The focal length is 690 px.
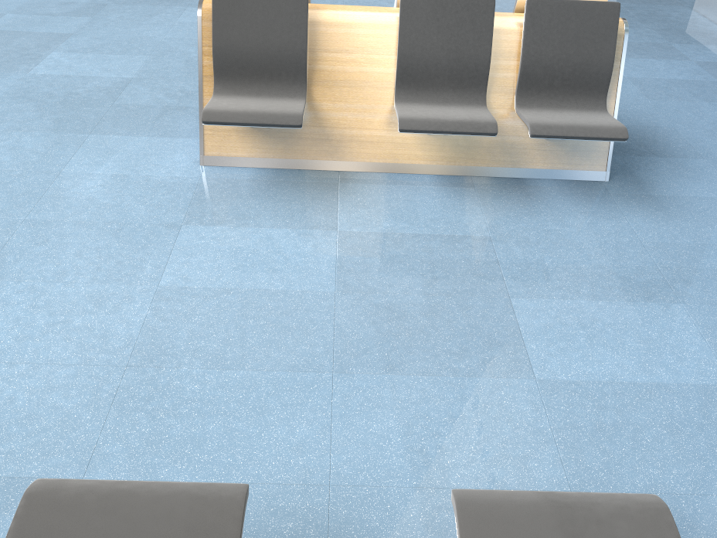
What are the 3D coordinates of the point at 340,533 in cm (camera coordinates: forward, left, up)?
(193, 5, -75)

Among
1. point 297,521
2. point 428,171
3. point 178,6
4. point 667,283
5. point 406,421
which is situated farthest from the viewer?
point 178,6

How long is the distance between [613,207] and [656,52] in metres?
3.10

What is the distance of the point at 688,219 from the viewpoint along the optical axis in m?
3.54

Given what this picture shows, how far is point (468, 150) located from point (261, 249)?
4.50ft

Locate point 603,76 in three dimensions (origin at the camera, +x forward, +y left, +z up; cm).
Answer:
(365, -130, 102)

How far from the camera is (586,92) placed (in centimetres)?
369

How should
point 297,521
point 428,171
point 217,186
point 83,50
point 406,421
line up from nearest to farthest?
point 297,521 < point 406,421 < point 217,186 < point 428,171 < point 83,50

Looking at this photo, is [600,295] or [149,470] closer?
[149,470]

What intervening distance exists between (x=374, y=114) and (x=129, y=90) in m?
1.91

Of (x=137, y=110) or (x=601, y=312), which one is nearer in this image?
(x=601, y=312)

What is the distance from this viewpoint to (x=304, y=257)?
3.07 meters

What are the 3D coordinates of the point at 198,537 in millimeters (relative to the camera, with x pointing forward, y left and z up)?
(1454, 341, -572)

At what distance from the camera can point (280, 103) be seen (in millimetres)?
3529

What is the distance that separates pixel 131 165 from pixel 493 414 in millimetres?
2446

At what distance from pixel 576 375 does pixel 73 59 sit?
4361 mm

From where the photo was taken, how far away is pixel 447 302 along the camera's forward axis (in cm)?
285

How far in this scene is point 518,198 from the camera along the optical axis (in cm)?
364

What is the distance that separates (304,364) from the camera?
8.20ft

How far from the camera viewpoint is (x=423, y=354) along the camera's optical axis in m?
2.58

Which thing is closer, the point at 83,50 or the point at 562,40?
the point at 562,40

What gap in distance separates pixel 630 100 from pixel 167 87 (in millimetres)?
3289

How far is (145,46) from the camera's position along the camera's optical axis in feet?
17.8
